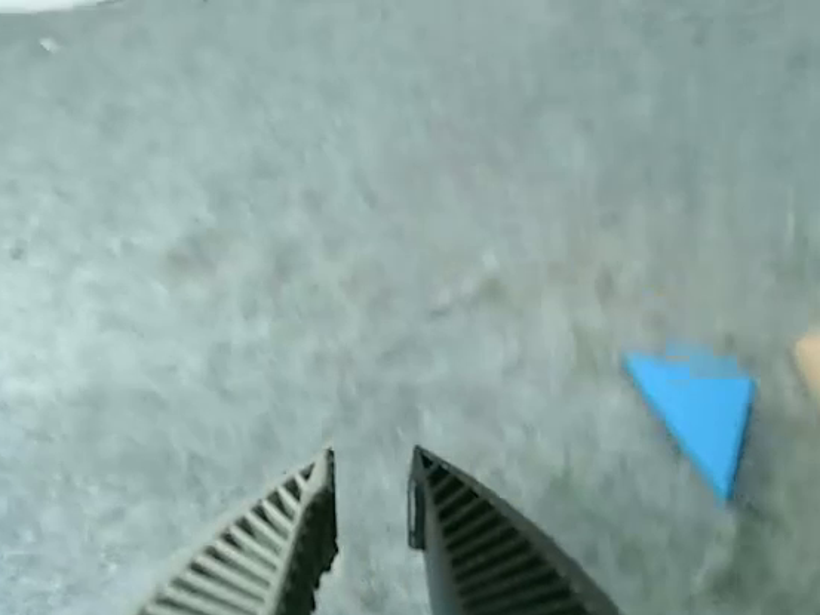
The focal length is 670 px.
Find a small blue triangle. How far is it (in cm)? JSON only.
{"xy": [703, 393], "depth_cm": 17.9}
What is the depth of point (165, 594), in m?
0.086
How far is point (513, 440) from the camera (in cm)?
19.4
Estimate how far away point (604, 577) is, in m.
0.172
